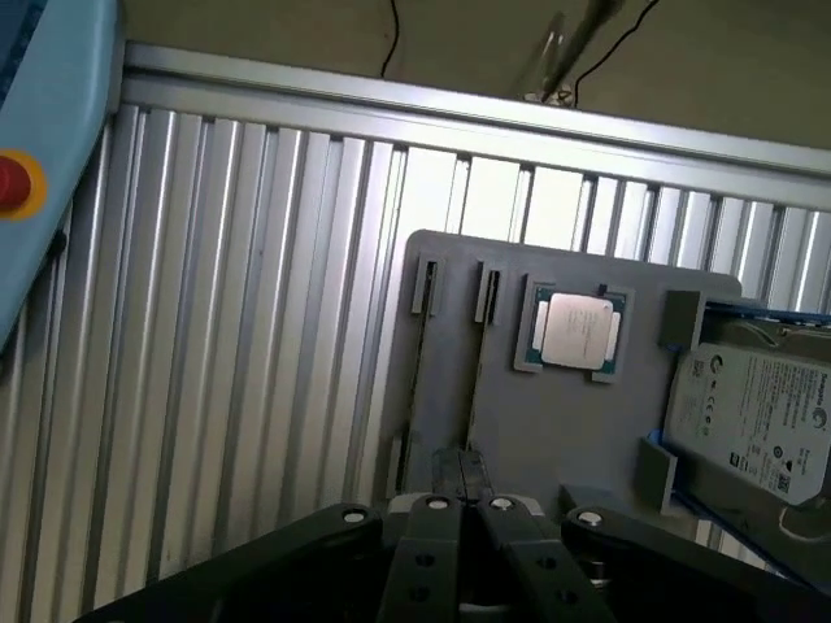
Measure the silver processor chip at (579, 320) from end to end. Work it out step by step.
Physical size: about 4.1 cm
Endpoints: (573, 366), (583, 296)
Apparent size = sqrt((583 - 573)^2 + (366 - 296)^2) = 71 px
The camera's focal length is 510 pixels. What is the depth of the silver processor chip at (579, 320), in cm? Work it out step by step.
Depth = focal length * physical size / apparent size = 510 * 4.1 / 71 = 29.5 cm
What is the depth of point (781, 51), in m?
1.121
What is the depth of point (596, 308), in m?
0.297
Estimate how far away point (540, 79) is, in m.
1.127
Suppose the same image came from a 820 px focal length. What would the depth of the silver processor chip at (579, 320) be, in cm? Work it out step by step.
Depth = focal length * physical size / apparent size = 820 * 4.1 / 71 = 47.4 cm
